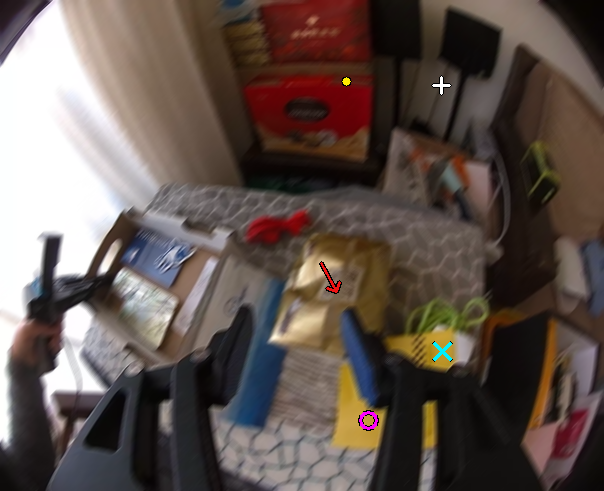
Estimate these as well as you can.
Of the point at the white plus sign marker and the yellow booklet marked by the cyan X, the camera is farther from the point at the white plus sign marker.
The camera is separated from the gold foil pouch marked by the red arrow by 20cm.
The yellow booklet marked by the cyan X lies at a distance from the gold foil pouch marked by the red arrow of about 12cm.
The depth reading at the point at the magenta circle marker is 18cm.
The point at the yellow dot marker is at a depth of 43cm.
